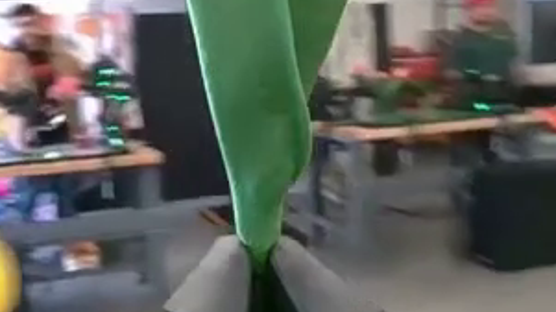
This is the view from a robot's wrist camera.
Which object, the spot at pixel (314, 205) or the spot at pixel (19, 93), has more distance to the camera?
The spot at pixel (314, 205) sits farther back.

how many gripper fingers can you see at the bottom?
two grey ones

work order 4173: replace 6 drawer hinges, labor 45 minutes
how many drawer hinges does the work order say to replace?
it says to replace 6 drawer hinges.

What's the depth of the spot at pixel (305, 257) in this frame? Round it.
9cm.

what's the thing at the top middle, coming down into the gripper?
a piece of green fabric or something like it

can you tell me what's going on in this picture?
a gripper is holding something green and floppy-looking in a blurry room with cluttered wooden-topped tables.

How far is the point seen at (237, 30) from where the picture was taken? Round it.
About 10cm.

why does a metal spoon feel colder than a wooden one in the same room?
metal conducts heat away from your hand faster than wood does.

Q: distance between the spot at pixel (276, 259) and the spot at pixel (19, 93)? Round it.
Around 339cm, point to point.

